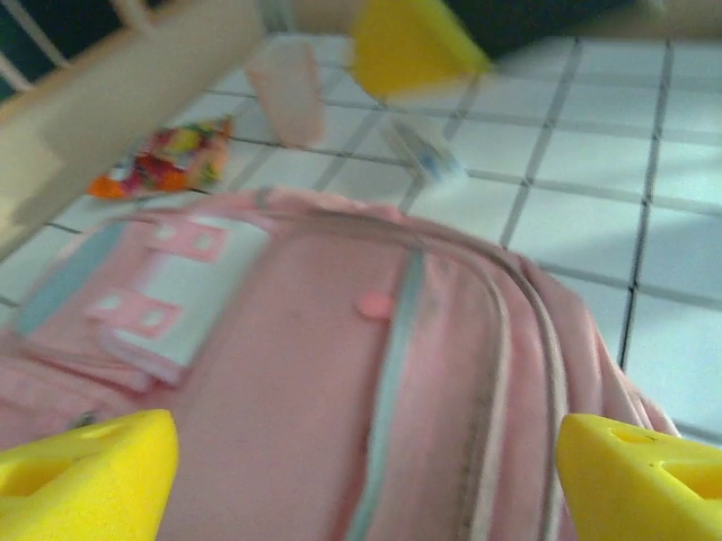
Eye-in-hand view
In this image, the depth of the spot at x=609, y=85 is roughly 50.2 cm.
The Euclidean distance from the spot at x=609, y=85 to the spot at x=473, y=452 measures 48.4 cm.
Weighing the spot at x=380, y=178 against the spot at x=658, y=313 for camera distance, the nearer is the spot at x=658, y=313.
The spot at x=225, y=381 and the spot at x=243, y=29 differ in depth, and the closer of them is the spot at x=225, y=381.
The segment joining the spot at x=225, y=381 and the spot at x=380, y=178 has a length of 30.2 cm.
